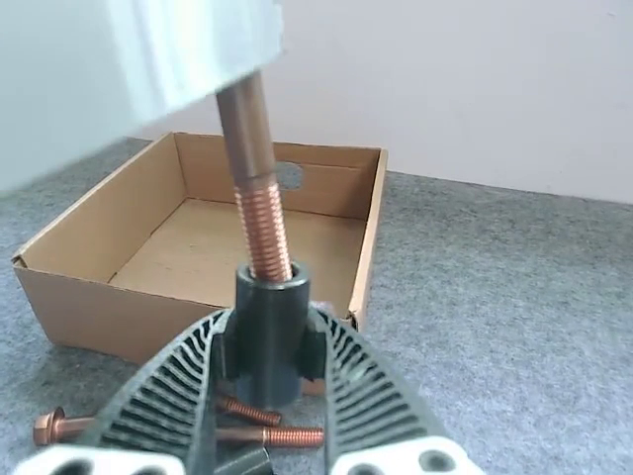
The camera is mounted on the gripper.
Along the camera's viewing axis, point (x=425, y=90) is 403 mm out.
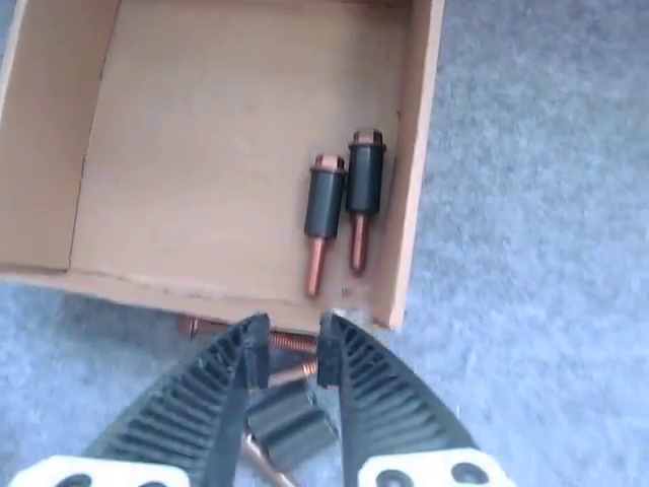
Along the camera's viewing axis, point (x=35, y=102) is 208 mm out.
